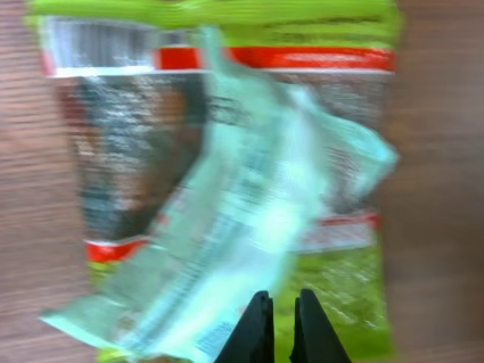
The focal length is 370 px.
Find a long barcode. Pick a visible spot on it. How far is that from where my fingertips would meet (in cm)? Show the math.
Where the fingertips would meet: pixel (282, 311), depth ≈ 9.5 cm
Long barcode: pixel (95, 44), depth ≈ 14.2 cm
Forward = object depth - fingertip depth = 14.2 - 9.5 = 4.7 cm
Right of the fingertips ≈ -7.3 cm
Down from the fingertips ≈ -8.6 cm
Straight-line distance = √(forward² + right² + down²) = √(4.7² + (-7.3)² + (-8.6)²) = 12.2 cm
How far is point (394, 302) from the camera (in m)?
0.200
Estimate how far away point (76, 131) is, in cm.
15.4
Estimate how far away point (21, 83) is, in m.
0.149
